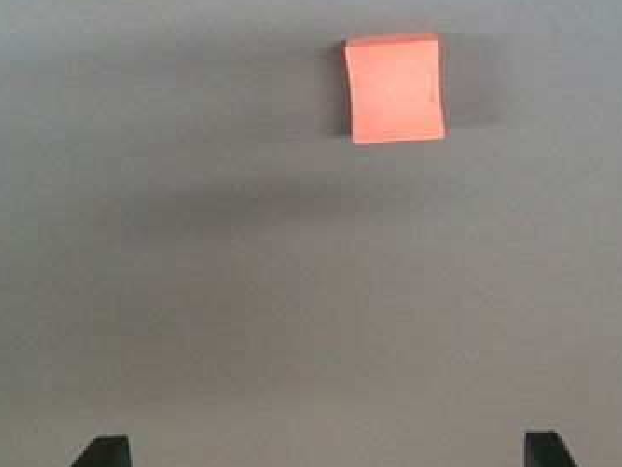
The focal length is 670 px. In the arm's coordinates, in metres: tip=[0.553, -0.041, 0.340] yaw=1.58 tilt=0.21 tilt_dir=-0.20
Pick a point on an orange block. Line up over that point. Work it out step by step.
Orange block: pixel (393, 68)
Where the gripper would land: (373, 133)
Gap right in the image ≈ 0.015 m
Gap up in the image ≈ 0.054 m
Image right, in the arm's axes = (cos(yaw), sin(yaw)) = (cos(1.58), sin(1.58)) = (-0.009, 1.000)
Image up, in the arm's axes = (-sin(yaw), cos(yaw)) = (-1.000, -0.009)
Move = gap right · image right + gap up · image up = 0.015 · (-0.009, 1.000) + 0.054 · (-1.000, -0.009) = (-0.054, 0.015) m
Goal = tip + move = (0.553, -0.041) + (-0.054, 0.015) = (0.499, -0.026) m
Distance to move = √((-0.054)² + 0.015²) = 0.056 m
Lined up before moving (within 0.02 m)? 0.056 ≥ 0.02, so no
